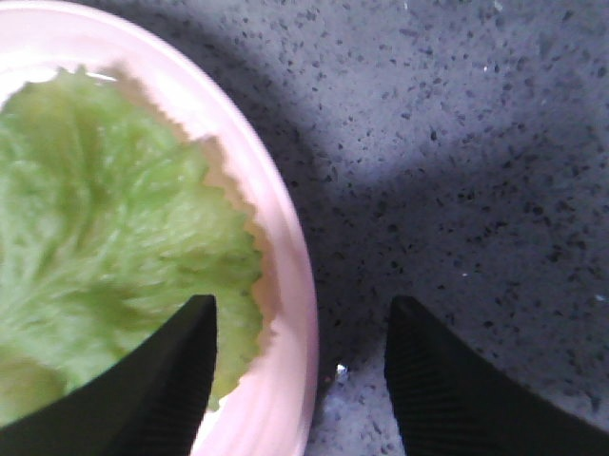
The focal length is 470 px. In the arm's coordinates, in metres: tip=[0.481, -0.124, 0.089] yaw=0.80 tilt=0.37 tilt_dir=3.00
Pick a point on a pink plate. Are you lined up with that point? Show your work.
Pink plate: at (263, 420)
Spot straight below the gripper: (311, 319)
Gap right in the image ~ -0.015 m
Gap up in the image ~ -0.034 m
Image right, in the arm's axes = (cos(yaw), sin(yaw)) = (cos(0.80), sin(0.80)) = (0.697, 0.717)
Image up, in the arm's axes = (-sin(yaw), cos(yaw)) = (-0.717, 0.697)
Move = gap right * image right + gap up * image up = -0.015 * (0.697, 0.717) + (-0.034) * (-0.717, 0.697) = (0.014, -0.034) m
Target = tip + move = (0.481, -0.124) + (0.014, -0.034) = (0.495, -0.158) m
Length of the move = sqrt(0.014**2 + (-0.034)**2) = 0.037 m
Lined up (within 0.02 m)? 0.037 >= 0.02, so no
